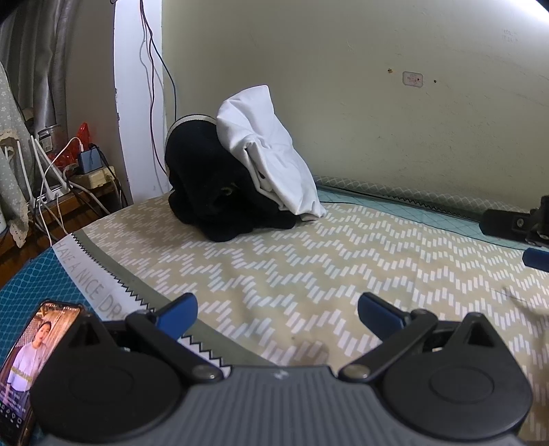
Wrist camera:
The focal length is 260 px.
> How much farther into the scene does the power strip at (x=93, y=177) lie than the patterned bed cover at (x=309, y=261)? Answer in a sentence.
The gap is 0.163 m.
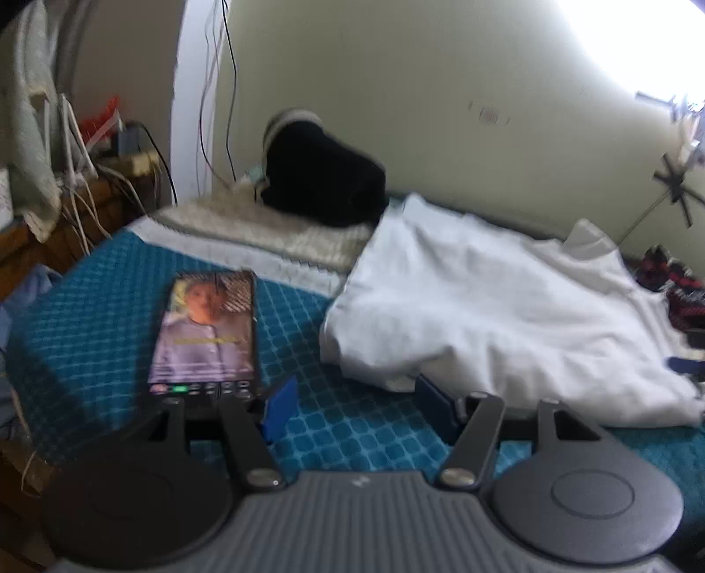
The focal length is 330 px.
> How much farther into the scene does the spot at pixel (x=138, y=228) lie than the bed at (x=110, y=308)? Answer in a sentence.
The gap is 0.113 m.
